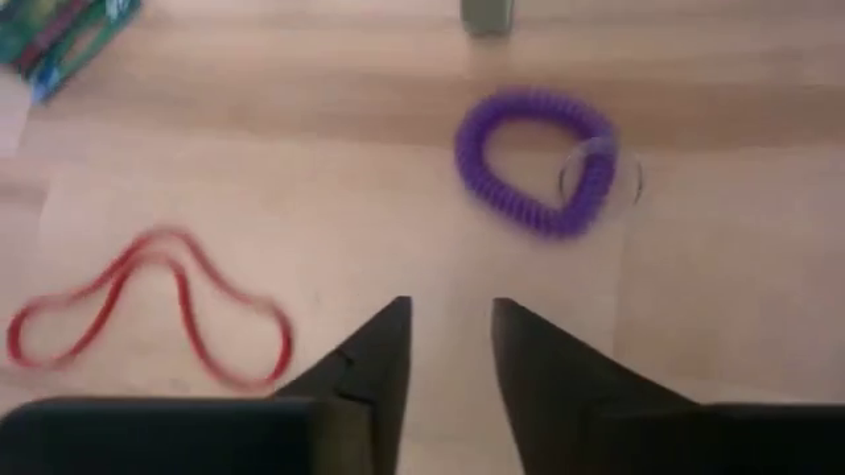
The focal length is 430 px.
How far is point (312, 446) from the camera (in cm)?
4.1
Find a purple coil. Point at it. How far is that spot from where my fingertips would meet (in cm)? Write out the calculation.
Where the fingertips would meet: pixel (459, 313), depth ≈ 10.9 cm
Purple coil: pixel (564, 222), depth ≈ 13.9 cm
Ahead = object depth − fingertip depth = 13.9 − 10.9 = 3.0 cm
Right of the fingertips ≈ 3.7 cm
Down from the fingertips ≈ -2.4 cm
Straight-line distance = √(ahead² + right² + down²) = √(3.0² + 3.7² + (-2.4)²) = 5.3 cm
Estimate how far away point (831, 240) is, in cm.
12.1
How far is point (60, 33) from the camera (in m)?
0.199
